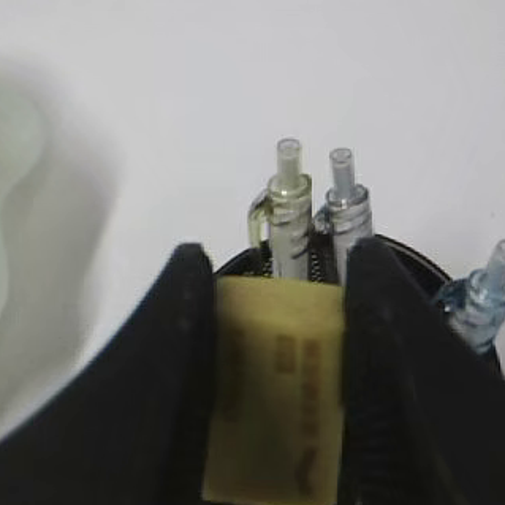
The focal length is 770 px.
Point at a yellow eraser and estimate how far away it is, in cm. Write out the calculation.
Position in the image: (277, 413)
Edge pixels: (269, 503), (285, 278)
Span in pixels = √((285 - 269)² + (503 - 278)²) = 226 px
True span ≈ 3.1 cm
Depth = focal length × true span / span in pixels = 770 × 3.1 / 226 = 10.6 cm
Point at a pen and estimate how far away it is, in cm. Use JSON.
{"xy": [280, 205], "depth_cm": 17.8}
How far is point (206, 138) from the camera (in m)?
0.320
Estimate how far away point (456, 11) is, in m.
0.341
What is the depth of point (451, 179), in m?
0.295
